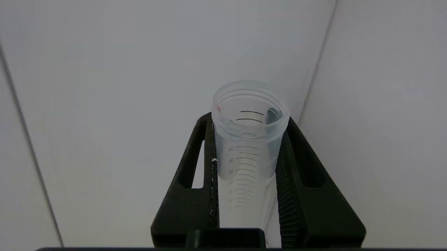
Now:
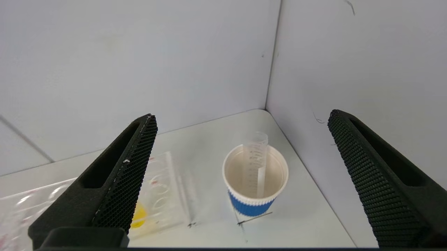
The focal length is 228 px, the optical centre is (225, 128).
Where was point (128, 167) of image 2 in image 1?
on the gripper
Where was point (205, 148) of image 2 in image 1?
out of view
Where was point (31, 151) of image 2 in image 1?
out of view
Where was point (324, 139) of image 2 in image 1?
out of view
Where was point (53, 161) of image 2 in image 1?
out of view
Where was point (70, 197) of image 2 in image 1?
on the gripper
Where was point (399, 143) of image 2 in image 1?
out of view
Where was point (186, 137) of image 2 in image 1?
out of view
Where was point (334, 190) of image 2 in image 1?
out of view
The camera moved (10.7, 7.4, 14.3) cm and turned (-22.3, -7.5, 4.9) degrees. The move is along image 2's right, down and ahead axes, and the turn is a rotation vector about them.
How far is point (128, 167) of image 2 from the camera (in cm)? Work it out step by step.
In image 1: it moves with the camera, so can't triangulate
Depth ≈ 8.9 cm
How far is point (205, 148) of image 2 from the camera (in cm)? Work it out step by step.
In image 1: out of view, so can't triangulate
Depth ≈ 39.9 cm
